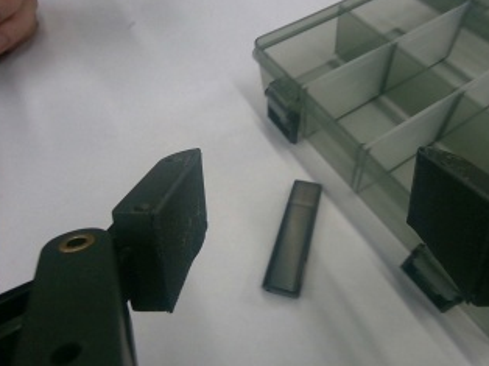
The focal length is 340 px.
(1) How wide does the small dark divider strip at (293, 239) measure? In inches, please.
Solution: 0.6
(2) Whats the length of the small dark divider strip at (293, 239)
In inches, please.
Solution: 2.4
